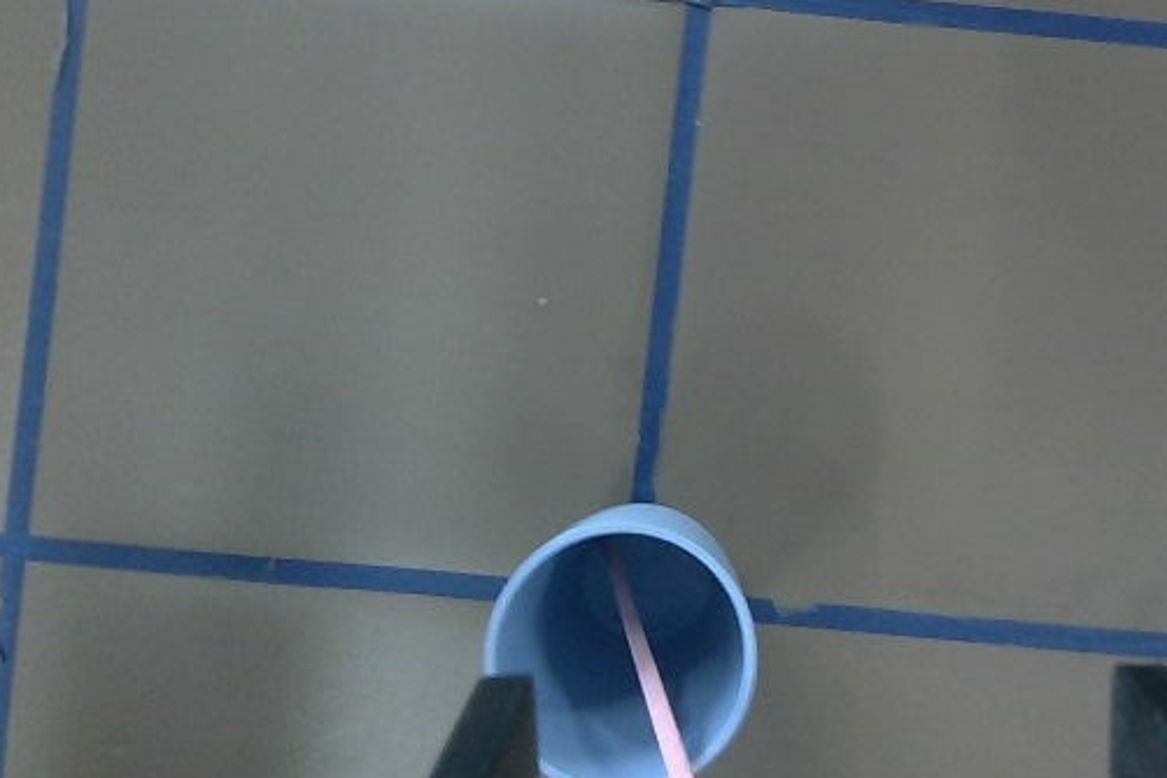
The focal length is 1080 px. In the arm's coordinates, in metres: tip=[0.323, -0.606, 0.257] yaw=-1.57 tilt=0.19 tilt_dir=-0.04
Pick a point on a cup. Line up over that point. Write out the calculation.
Cup: pixel (571, 688)
Going straight down, the gripper lands at: (768, 518)
Error right in the picture ≈ -0.069 m
Error up in the picture ≈ -0.050 m
Picture right, in the arm's axes = (cos(yaw), sin(yaw)) = (cos(-1.57), sin(-1.57)) = (0.001, -1.000)
Picture up, in the arm's axes = (-sin(yaw), cos(yaw)) = (1.000, 0.001)
Move = error right · picture right + error up · picture up = -0.069 · (0.001, -1.000) + (-0.050) · (1.000, 0.001) = (-0.050, 0.069) m
New position = tip + move = (0.323, -0.606) + (-0.050, 0.069) = (0.273, -0.537) m
Length of the move = √((-0.050)² + 0.069²) = 0.085 m
Already lined up (within 0.02 m)? 0.085 ≥ 0.02, so no
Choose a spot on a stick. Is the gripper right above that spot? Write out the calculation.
Stick: pixel (665, 737)
Going straight down, the gripper lands at: (768, 518)
Error right in the picture ≈ -0.034 m
Error up in the picture ≈ -0.054 m
Picture right, in the arm's axes = (cos(yaw), sin(yaw)) = (cos(-1.57), sin(-1.57)) = (0.001, -1.000)
Picture up, in the arm's axes = (-sin(yaw), cos(yaw)) = (1.000, 0.001)
Move = error right · picture right + error up · picture up = -0.034 · (0.001, -1.000) + (-0.054) · (1.000, 0.001) = (-0.054, 0.034) m
New position = tip + move = (0.323, -0.606) + (-0.054, 0.034) = (0.269, -0.572) m
Length of the move = √((-0.054)² + 0.034²) = 0.064 m
Lined up (within 0.02 m)? 0.064 ≥ 0.02, so no
